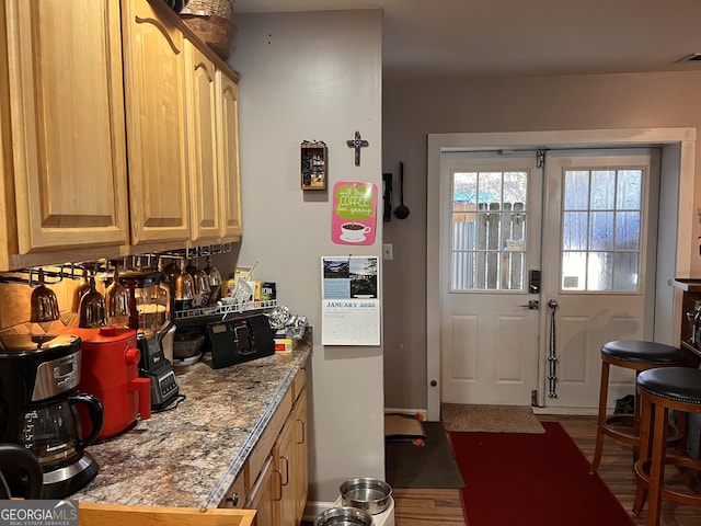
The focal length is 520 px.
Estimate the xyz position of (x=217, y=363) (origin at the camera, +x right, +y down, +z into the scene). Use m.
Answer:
(-0.55, 0.41, 2.12)

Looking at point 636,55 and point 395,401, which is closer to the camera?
point 636,55

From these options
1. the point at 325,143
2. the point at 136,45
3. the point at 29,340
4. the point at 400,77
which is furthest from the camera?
the point at 400,77

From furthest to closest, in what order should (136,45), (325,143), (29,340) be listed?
(325,143)
(136,45)
(29,340)

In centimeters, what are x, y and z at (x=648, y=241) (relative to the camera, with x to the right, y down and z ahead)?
(218, -16, 375)

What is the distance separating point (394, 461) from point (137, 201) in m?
2.37

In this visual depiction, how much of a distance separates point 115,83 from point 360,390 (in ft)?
5.74

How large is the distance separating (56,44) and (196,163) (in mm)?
816

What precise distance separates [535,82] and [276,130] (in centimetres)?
204

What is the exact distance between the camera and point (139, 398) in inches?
60.1

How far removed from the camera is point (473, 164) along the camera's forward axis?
385 centimetres

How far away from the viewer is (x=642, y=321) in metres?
3.82

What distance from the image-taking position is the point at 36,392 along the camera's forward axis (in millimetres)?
1126

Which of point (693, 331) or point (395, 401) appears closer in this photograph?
point (693, 331)

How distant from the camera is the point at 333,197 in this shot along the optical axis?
247 cm

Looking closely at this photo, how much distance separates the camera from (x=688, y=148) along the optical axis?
3.44 metres

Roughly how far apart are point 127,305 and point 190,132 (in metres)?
0.66

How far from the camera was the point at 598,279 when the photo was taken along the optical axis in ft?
12.6

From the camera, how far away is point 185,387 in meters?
1.89

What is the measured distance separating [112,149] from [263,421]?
0.90 meters

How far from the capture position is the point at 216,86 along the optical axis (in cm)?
214

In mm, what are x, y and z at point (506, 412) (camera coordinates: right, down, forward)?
(1178, 1129, 3889)
